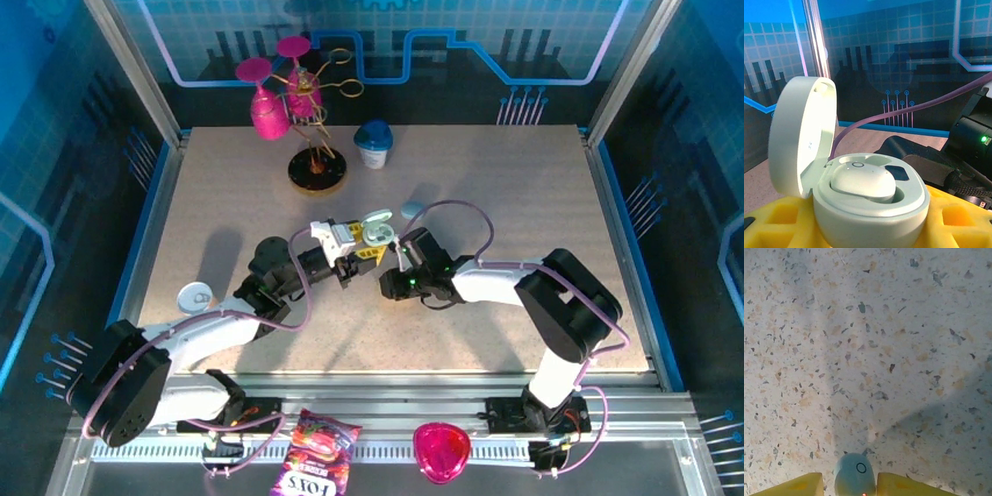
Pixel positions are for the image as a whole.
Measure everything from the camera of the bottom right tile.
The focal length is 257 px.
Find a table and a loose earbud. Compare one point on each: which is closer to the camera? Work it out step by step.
Table: pixel (833, 329), depth ≈ 11.5 cm
Loose earbud: pixel (855, 483), depth ≈ 8.9 cm
Compare the depths: 8.9 < 11.5
Answer: loose earbud
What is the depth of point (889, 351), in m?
0.103
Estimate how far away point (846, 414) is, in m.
0.110
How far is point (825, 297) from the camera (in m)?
0.118
